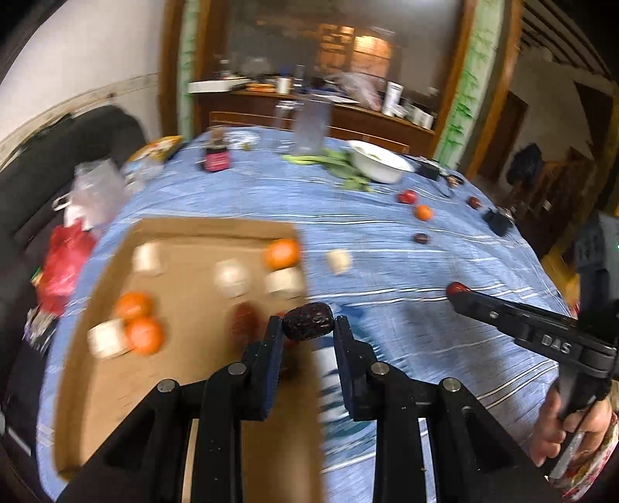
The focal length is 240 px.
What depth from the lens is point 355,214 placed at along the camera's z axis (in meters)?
0.372

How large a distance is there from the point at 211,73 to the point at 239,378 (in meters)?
1.427

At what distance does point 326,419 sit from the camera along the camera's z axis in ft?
0.535

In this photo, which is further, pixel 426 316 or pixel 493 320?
pixel 426 316

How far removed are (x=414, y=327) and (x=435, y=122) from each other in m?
1.043

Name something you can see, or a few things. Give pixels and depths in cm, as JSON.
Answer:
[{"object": "dark wrinkled date", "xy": [307, 326], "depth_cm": 12.6}, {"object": "cardboard tray", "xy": [185, 279], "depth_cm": 23.1}]

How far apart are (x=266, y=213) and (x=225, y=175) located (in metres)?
0.114

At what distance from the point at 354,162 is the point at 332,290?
335 mm

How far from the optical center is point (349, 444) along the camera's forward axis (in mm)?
147

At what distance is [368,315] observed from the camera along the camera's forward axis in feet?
0.799

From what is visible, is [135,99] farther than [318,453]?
Yes

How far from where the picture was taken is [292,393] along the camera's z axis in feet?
0.563

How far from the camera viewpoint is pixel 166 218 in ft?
0.801

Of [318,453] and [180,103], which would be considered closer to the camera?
[318,453]

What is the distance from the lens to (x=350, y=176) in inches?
18.39

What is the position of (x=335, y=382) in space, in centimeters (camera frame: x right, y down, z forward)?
(2.3, 10.6, 18.7)

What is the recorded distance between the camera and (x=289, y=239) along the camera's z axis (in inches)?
10.69

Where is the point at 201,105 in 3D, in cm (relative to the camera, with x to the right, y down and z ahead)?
(-56.0, -81.0, 95.5)
